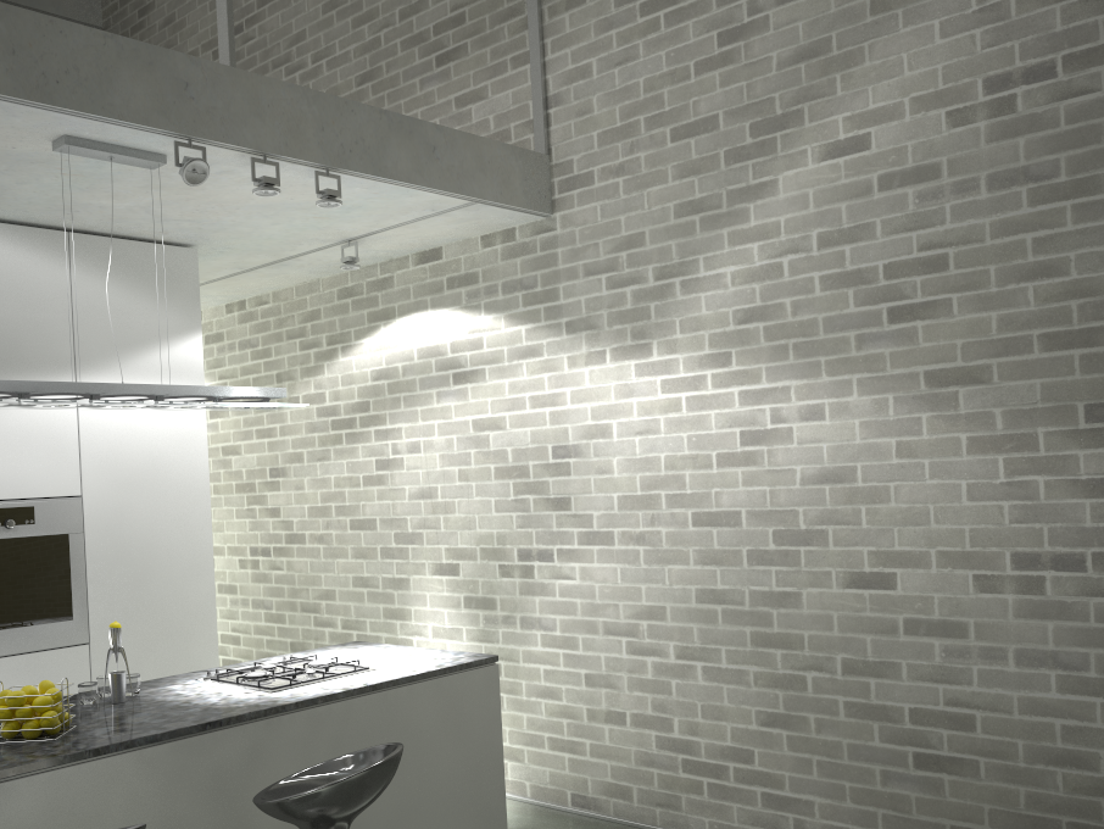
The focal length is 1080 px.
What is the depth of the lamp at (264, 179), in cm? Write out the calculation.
Opposite edges: (263, 155), (263, 196)
Physical span ≈ 16.1 cm
Apparent span = 196 - 155 = 41 px
Depth = focal length · physical span / apparent span = 1080 · 16.1 / 41 = 424.1 cm
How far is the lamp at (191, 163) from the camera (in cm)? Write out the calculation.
Opposite edges: (190, 140), (190, 186)
Physical span ≈ 16.6 cm
Apparent span = 186 - 140 = 46 px
Depth = focal length · physical span / apparent span = 1080 · 16.6 / 46 = 389.7 cm
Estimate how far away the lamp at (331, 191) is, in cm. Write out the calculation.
Opposite edges: (326, 169), (326, 207)
Physical span ≈ 15.5 cm
Apparent span = 207 - 169 = 38 px
Depth = focal length · physical span / apparent span = 1080 · 15.5 / 38 = 440.5 cm
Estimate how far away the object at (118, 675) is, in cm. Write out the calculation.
Opposite edges: (117, 621), (117, 703)
Physical span ≈ 29.2 cm
Apparent span = 703 - 621 = 82 px
Depth = focal length · physical span / apparent span = 1080 · 29.2 / 82 = 384.6 cm
